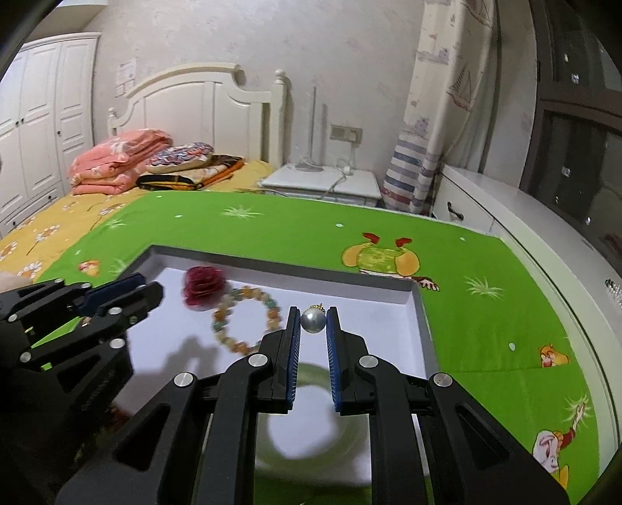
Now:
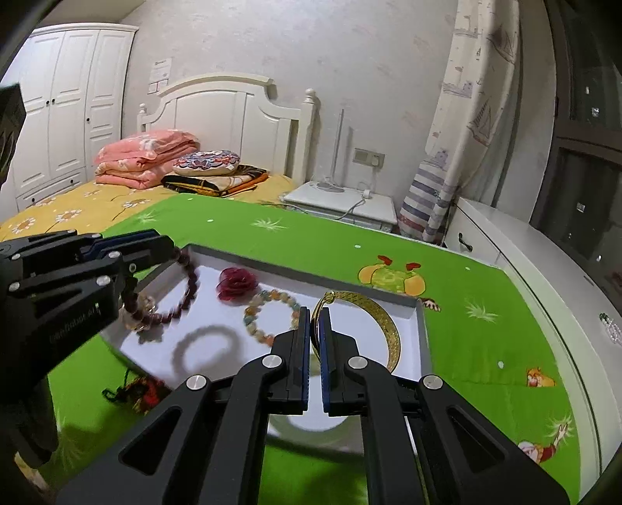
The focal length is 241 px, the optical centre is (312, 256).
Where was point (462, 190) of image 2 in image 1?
[446, 157]
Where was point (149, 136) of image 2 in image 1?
[119, 139]
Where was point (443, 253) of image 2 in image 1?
[433, 225]
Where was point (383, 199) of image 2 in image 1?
[364, 174]
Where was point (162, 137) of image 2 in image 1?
[132, 138]
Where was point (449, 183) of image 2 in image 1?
[432, 152]
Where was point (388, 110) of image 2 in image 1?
[362, 83]
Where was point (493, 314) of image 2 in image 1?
[497, 288]
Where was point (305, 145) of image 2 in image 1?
[279, 128]
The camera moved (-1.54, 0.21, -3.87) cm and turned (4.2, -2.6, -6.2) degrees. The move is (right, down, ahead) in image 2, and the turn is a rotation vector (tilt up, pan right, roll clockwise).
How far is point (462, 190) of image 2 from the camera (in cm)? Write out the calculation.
In image 1: (446, 157)
Lens distortion: too large to triangulate
Depth ≈ 75.7 cm
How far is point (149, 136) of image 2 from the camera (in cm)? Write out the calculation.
In image 1: (119, 139)
Lens distortion: too large to triangulate
Depth ≈ 109.2 cm
